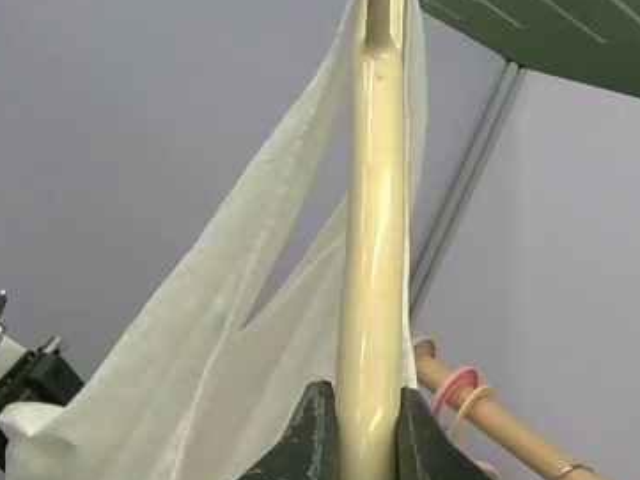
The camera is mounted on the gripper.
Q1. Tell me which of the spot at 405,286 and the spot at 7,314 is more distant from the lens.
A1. the spot at 7,314

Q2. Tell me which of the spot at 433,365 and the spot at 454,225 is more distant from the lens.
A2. the spot at 454,225

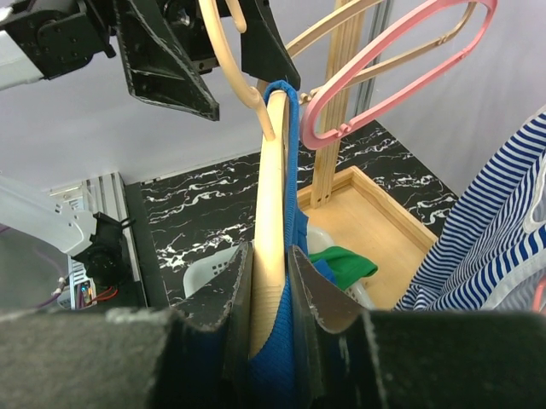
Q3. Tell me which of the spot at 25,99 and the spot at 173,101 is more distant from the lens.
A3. the spot at 25,99

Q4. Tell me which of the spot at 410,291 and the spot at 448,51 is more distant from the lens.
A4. the spot at 448,51

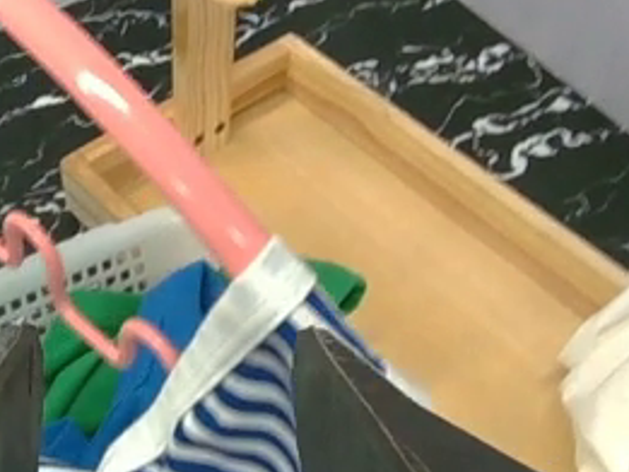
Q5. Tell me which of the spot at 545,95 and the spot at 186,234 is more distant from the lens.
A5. the spot at 545,95

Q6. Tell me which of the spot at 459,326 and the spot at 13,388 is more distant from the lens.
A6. the spot at 459,326

